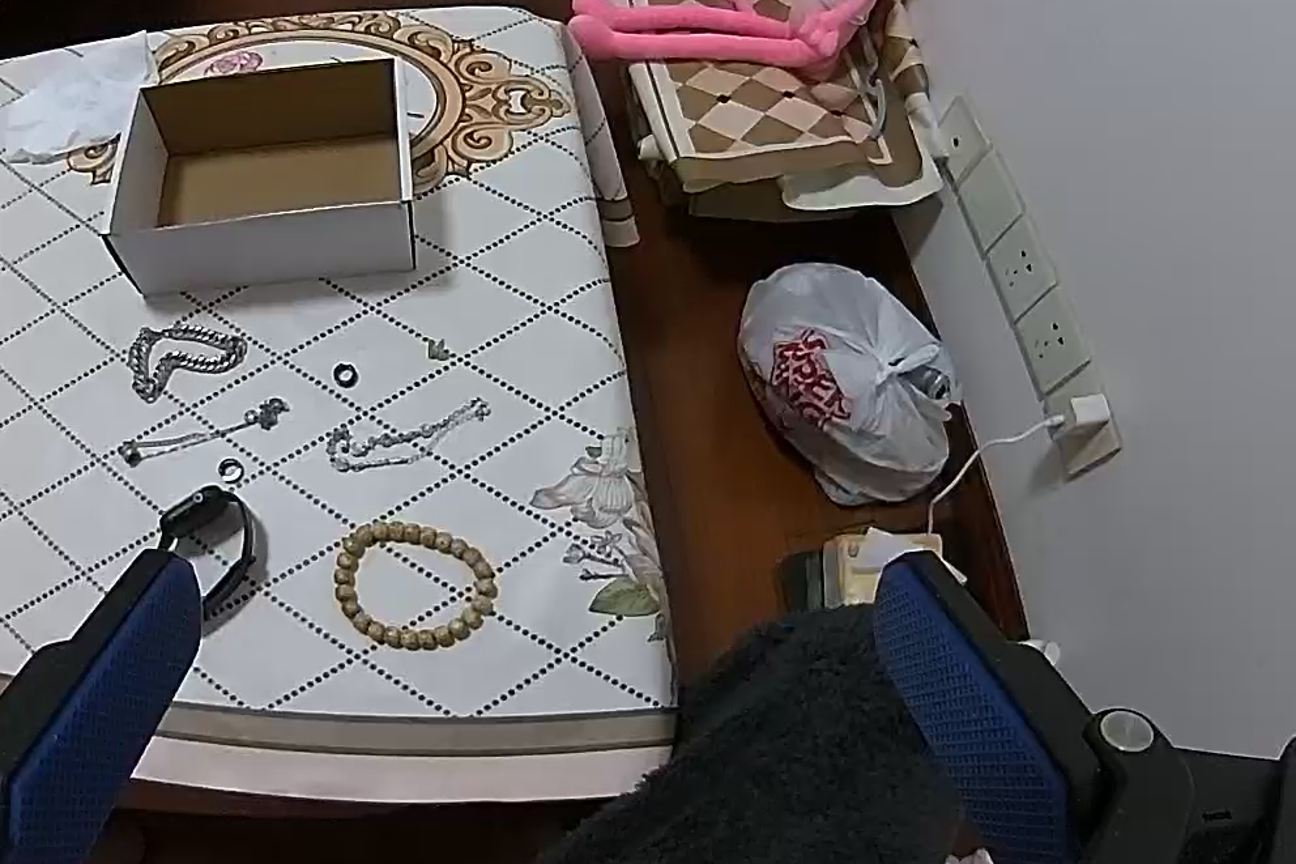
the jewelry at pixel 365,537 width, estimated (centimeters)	8.5
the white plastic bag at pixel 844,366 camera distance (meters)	0.788
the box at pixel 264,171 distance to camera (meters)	0.523
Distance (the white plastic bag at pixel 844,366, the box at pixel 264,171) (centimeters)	58.7
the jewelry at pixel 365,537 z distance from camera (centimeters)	40.9
